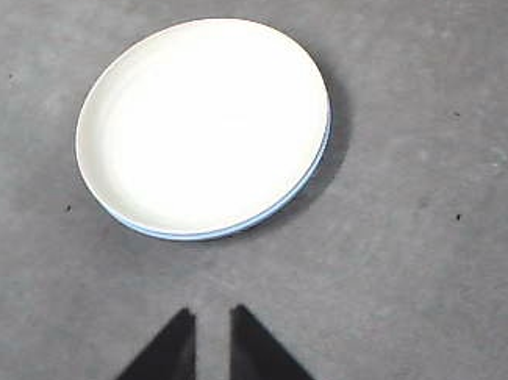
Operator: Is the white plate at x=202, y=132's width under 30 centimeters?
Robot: Yep.
